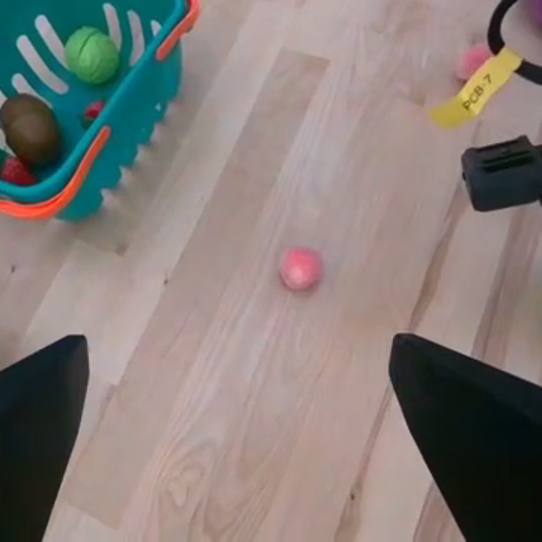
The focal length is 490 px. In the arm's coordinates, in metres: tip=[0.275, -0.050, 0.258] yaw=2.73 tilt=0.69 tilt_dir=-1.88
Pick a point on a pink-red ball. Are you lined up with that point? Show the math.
Pink-red ball: pixel (300, 270)
Where the gripper would land if it went straight down: (245, 419)
Offset right in the image ≈ 0.045 m
Offset up in the image ≈ 0.107 m
Image right, in the arm's axes = (cos(yaw), sin(yaw)) = (cos(2.73), sin(2.73)) = (-0.916, 0.400)
Image up, in the arm's axes = (-sin(yaw), cos(yaw)) = (-0.400, -0.916)
Move = offset right × image right + offset up × image up = 0.045 × (-0.916, 0.400) + 0.107 × (-0.400, -0.916) = (-0.084, -0.080) m
New position = tip + move = (0.275, -0.050) + (-0.084, -0.080) = (0.191, -0.130) m
Length of the move = √((-0.084)² + (-0.080)²) = 0.116 m
Lined up (within 0.02 m)? 0.116 ≥ 0.02, so no
